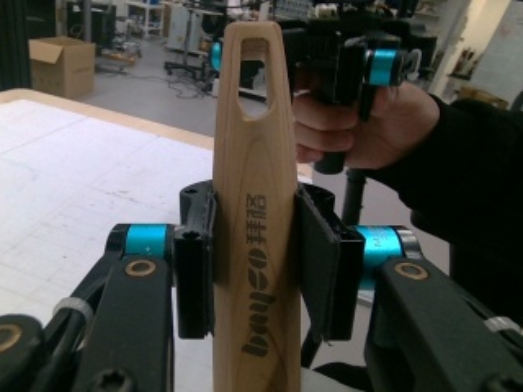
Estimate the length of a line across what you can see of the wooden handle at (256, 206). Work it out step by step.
Real size ≈ 1.8 cm
Opposite edges: (219, 206), (293, 206)
Apparent size = 293 - 219 = 74 px
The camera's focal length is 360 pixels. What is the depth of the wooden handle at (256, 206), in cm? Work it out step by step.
Depth = focal length · real size / apparent size = 360 · 1.8 / 74 = 8.8 cm
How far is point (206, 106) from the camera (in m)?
3.043
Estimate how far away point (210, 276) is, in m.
0.075
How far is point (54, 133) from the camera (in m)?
0.505
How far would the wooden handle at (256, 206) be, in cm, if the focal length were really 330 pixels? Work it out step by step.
Depth = focal length · real size / apparent size = 330 · 1.8 / 74 = 8.0 cm
